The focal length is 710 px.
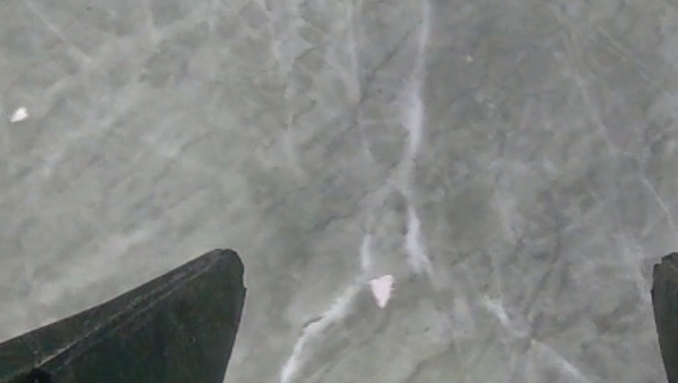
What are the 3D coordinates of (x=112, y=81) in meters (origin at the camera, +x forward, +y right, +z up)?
(0.256, -0.074, 0.037)

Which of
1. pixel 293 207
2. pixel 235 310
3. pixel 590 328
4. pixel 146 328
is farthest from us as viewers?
pixel 293 207

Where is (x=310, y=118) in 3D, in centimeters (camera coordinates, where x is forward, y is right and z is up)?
(24.2, -0.8, 2.4)

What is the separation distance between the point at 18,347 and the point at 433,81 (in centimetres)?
16.4

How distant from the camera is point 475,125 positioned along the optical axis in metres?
0.232

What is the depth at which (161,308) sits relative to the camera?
0.119 meters

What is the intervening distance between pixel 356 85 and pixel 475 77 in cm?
4.0

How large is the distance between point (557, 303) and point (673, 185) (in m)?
0.055

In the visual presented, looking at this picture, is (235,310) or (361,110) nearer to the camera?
(235,310)

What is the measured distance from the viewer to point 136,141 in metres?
0.249

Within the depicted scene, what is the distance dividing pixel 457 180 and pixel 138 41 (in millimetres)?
119

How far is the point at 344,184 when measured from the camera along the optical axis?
235mm

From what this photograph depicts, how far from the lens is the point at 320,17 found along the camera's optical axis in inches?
9.81

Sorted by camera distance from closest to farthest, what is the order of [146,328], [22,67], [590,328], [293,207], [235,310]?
[146,328], [235,310], [590,328], [293,207], [22,67]

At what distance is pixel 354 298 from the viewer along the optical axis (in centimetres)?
22.7

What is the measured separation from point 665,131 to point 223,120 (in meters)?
0.147

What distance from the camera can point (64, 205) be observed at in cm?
24.8

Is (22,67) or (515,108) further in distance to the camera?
(22,67)

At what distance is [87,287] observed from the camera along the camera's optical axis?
24.1 centimetres

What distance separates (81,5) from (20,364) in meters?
0.194

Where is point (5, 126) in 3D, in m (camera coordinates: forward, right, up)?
(0.258, -0.108, 0.022)

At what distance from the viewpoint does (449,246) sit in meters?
0.225
